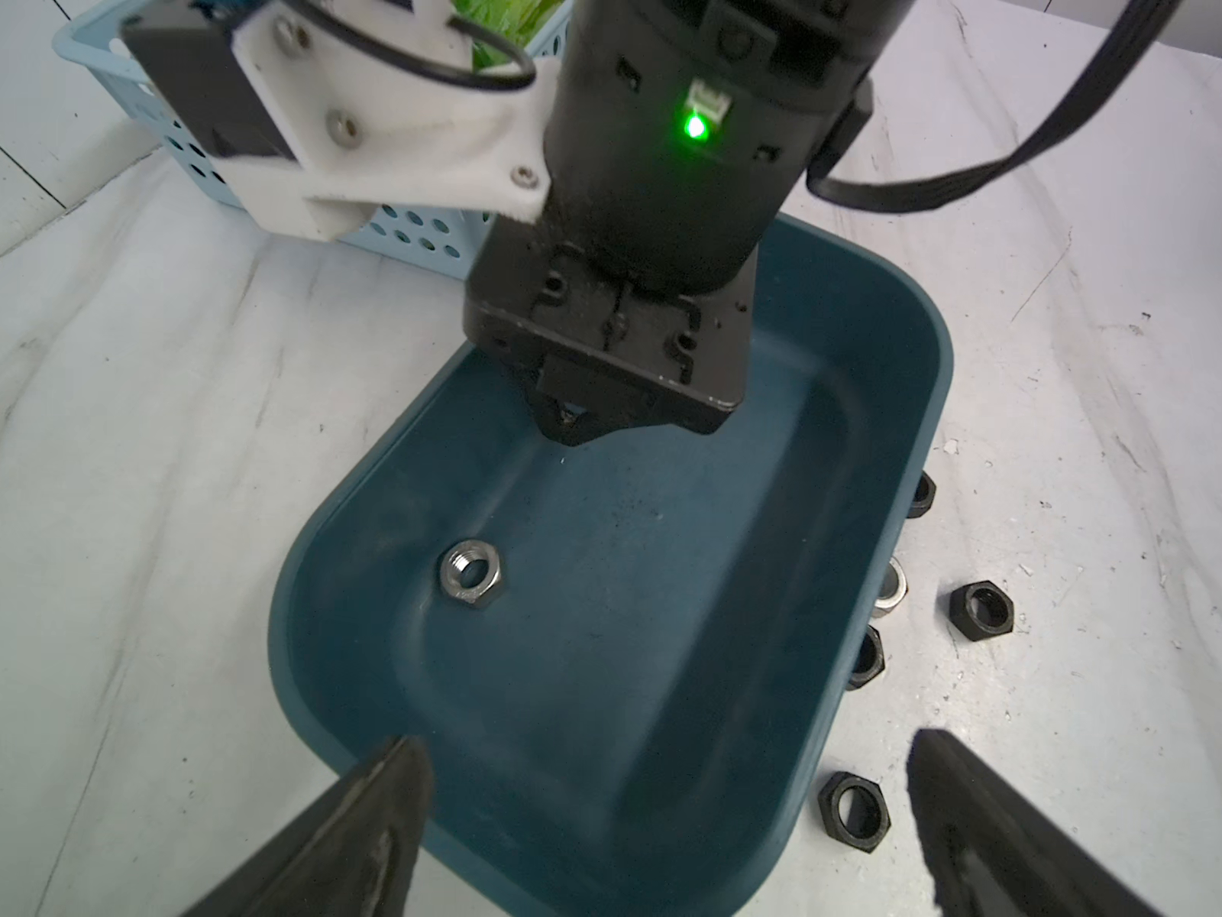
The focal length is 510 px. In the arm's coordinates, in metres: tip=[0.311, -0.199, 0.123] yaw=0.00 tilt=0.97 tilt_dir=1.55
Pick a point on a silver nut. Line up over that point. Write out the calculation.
Silver nut: at (472, 552)
Going straight down, the gripper lands at: (638, 753)
Gap right in the image ≈ -0.069 m
Gap up in the image ≈ 0.069 m
Image right, in the arm's axes = (cos(yaw), sin(yaw)) = (cos(0.00), sin(0.00)) = (1.000, 0.000)
Image up, in the arm's axes = (-sin(yaw), cos(yaw)) = (0.000, 1.000)
Move = gap right * image right + gap up * image up = -0.069 * (1.000, 0.000) + 0.069 * (0.000, 1.000) = (-0.069, 0.069) m
New position = tip + move = (0.311, -0.199) + (-0.069, 0.069) = (0.242, -0.130) m
Length of the move = sqrt((-0.069)^2 + 0.069^2) = 0.098 m
Lined up before the move (within 0.02 m)? 0.098 >= 0.02, so no
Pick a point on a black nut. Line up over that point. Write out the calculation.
Black nut: at (981, 609)
Going straight down, the gripper lands at: (638, 753)
Gap right in the image ≈ 0.144 m
Gap up in the image ≈ 0.049 m
Image right, in the arm's axes = (cos(yaw), sin(yaw)) = (cos(0.00), sin(0.00)) = (1.000, 0.000)
Image up, in the arm's axes = (-sin(yaw), cos(yaw)) = (0.000, 1.000)
Move = gap right * image right + gap up * image up = 0.144 * (1.000, 0.000) + 0.049 * (0.000, 1.000) = (0.144, 0.049) m
New position = tip + move = (0.311, -0.199) + (0.144, 0.049) = (0.455, -0.150) m
Length of the move = sqrt(0.144^2 + 0.049^2) = 0.152 m
Lined up before the move (within 0.02 m)? 0.152 >= 0.02, so no
